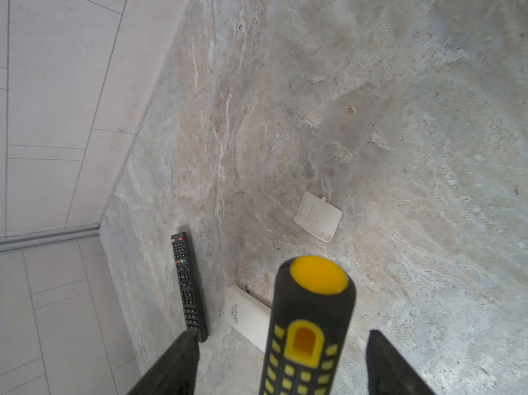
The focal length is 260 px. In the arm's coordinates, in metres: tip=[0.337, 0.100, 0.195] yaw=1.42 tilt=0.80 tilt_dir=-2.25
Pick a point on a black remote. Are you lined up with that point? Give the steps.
Black remote: at (194, 313)
Where the gripper would land, going straight down: (408, 242)
Offset right in the picture ~ -0.317 m
Offset up in the picture ~ -0.162 m
Picture right, in the arm's axes = (cos(yaw), sin(yaw)) = (cos(1.42), sin(1.42)) = (0.150, 0.989)
Picture up, in the arm's axes = (-sin(yaw), cos(yaw)) = (-0.989, 0.150)
Move = offset right * picture right + offset up * picture up = -0.317 * (0.150, 0.989) + (-0.162) * (-0.989, 0.150) = (0.113, -0.338) m
Goal = tip + move = (0.337, 0.100) + (0.113, -0.338) = (0.450, -0.238) m
Distance to move = sqrt(0.113**2 + (-0.338)**2) = 0.356 m
Lined up (within 0.02 m)? 0.356 >= 0.02, so no
